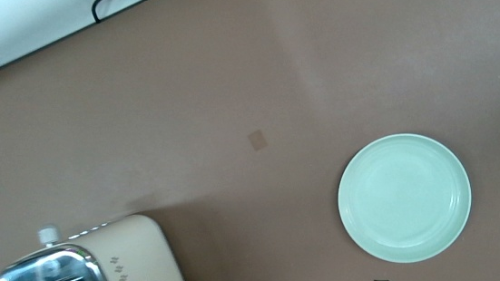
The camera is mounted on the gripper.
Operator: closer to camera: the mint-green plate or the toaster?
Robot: The toaster
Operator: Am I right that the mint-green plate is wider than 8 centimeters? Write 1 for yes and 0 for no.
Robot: 1
